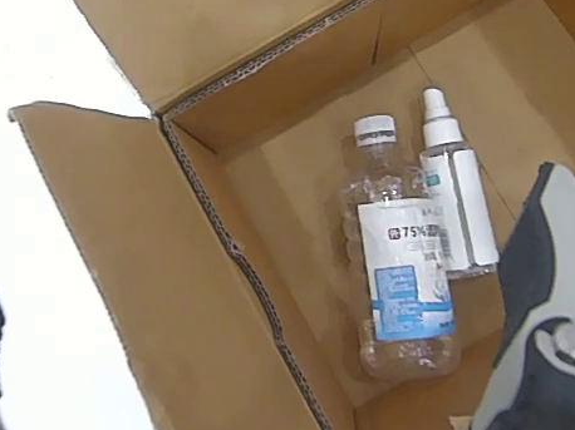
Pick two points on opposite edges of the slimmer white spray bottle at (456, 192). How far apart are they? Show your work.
Actual size ~ 13.9 cm
Edge pixels: (432, 88), (475, 275)
Size in the image = sqrt((475 - 432)**2 + (275 - 88)**2) = 192 px
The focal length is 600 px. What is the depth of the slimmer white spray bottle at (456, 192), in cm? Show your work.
Depth = focal length * actual size / size in the image = 600 * 13.9 / 192 = 43.4 cm
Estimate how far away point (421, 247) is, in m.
0.401
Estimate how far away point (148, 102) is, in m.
0.341
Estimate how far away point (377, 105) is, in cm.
47.7
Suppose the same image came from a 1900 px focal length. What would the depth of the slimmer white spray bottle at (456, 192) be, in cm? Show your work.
Depth = focal length * actual size / size in the image = 1900 * 13.9 / 192 = 137.6 cm
